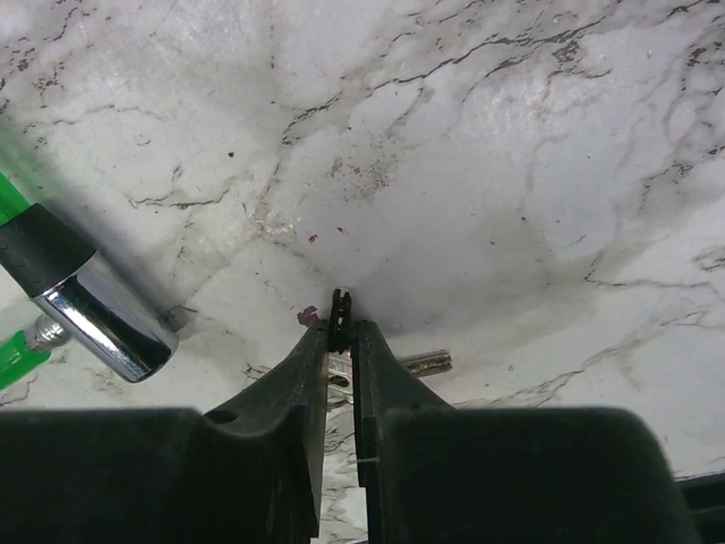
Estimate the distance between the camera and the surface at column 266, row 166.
About 12.2 centimeters.
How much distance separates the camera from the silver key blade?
I'd estimate 15.7 centimeters.
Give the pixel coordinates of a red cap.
I don't see a red cap.
